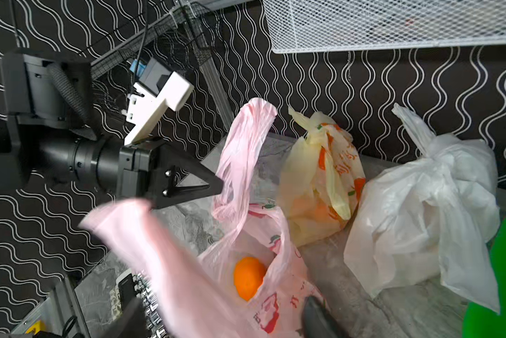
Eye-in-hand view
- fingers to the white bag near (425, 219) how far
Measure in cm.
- 36.5 centimeters
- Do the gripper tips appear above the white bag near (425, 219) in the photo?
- no
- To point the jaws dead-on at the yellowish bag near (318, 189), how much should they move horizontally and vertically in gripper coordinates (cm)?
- right: 17.4 centimeters, then down: 13.3 centimeters
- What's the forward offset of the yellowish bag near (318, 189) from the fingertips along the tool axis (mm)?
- 332 millimeters
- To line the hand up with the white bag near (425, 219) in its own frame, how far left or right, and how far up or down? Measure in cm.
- right: 27.7 centimeters, then down: 11.0 centimeters
